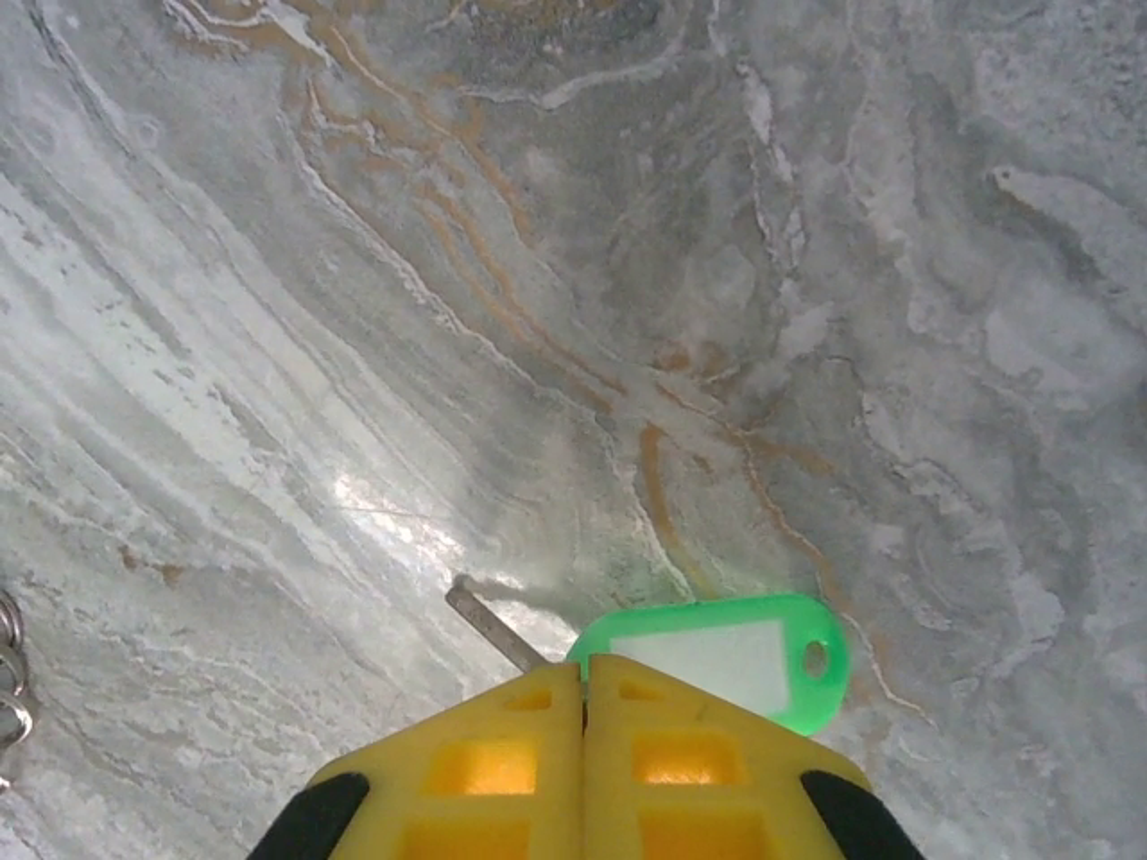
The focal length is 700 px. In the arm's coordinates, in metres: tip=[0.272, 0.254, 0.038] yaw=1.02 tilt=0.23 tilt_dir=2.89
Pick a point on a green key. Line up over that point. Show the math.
Green key: at (724, 649)
Spot straight below the gripper: (592, 609)
Error right in the image ≈ 0.021 m
Error up in the image ≈ -0.004 m
Image right, in the arm's axes = (cos(yaw), sin(yaw)) = (cos(1.02), sin(1.02)) = (0.523, 0.852)
Image up, in the arm's axes = (-sin(yaw), cos(yaw)) = (-0.852, 0.523)
Move = error right · image right + error up · image up = 0.021 · (0.523, 0.852) + (-0.004) · (-0.852, 0.523) = (0.014, 0.016) m
New position = tip + move = (0.272, 0.254) + (0.014, 0.016) = (0.286, 0.270) m
Distance to move = √(0.014² + 0.016²) = 0.021 m
Lined up before moving (within 0.02 m)? 0.021 ≥ 0.02, so no
